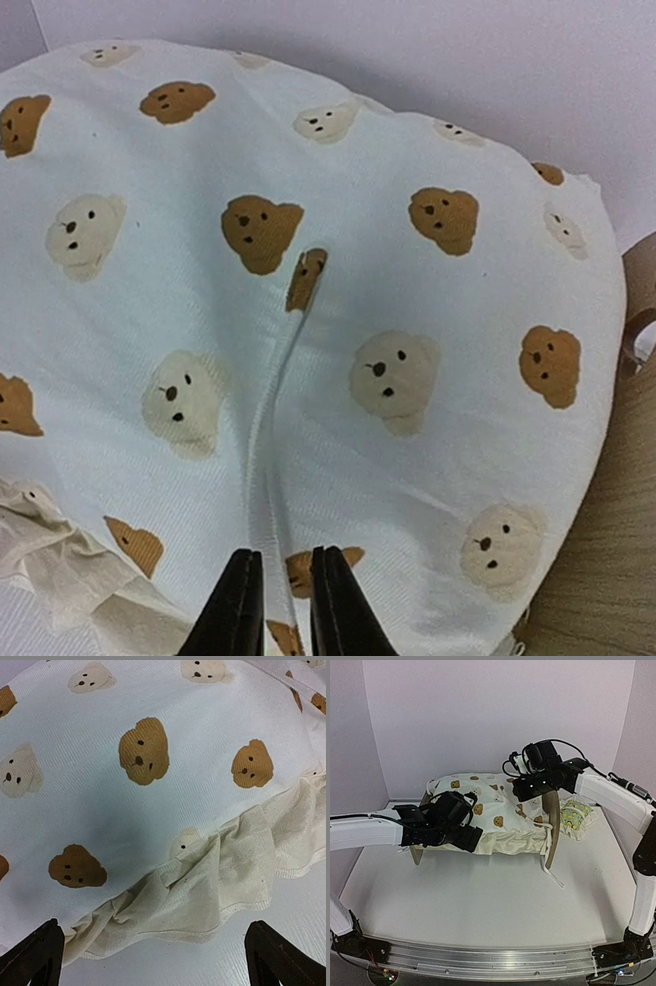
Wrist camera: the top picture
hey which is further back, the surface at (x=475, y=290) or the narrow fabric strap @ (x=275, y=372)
surface at (x=475, y=290)
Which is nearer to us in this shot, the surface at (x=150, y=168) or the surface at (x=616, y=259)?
surface at (x=150, y=168)
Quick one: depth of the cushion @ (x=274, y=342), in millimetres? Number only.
167
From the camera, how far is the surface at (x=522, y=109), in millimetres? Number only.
329
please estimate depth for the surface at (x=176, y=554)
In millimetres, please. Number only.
162
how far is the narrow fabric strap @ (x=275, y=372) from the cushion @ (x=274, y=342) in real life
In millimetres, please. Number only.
11
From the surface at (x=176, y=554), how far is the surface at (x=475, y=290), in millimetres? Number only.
164
